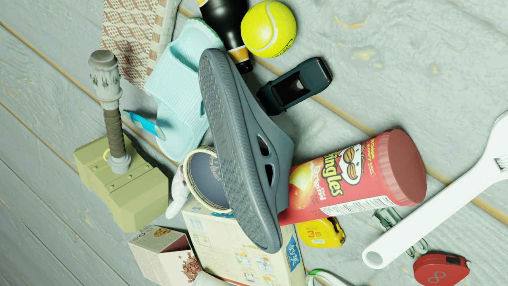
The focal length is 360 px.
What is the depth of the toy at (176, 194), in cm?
66.5
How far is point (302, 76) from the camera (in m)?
0.450
